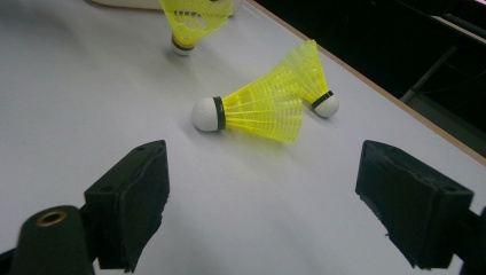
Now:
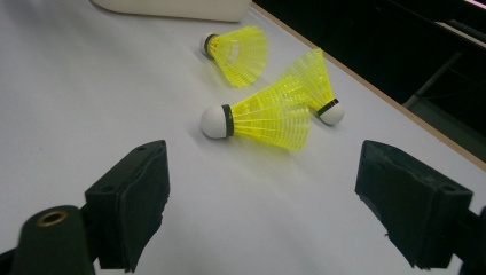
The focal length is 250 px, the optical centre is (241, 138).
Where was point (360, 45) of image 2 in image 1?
[356, 40]
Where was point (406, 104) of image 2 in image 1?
[403, 99]
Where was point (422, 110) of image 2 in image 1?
[418, 105]
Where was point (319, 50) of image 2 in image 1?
[312, 42]
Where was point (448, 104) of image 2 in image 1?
[444, 99]
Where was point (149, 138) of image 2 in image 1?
[138, 131]
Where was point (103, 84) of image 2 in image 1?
[91, 77]
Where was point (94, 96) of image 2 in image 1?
[81, 90]
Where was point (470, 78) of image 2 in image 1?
[466, 72]
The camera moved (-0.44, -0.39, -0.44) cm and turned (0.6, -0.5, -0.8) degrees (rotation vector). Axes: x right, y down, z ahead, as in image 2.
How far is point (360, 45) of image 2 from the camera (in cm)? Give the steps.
In image 1: (356, 40)
Lens distortion: small
Without the rotation = (356, 40) rotated by (-0.6, 0.5, 0.8) degrees = (360, 44)
Shift in y = 44 - 45 = -1 px, too small to triangulate
Depth by eye ≈ 143.3 cm
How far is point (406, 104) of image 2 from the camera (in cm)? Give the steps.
In image 1: (403, 99)
Lens distortion: small
Without the rotation = (403, 99) rotated by (-0.6, 0.5, 0.8) degrees = (406, 104)
Shift in x = 406 - 406 = 0 px, too small to triangulate
Depth by eye ≈ 145.5 cm
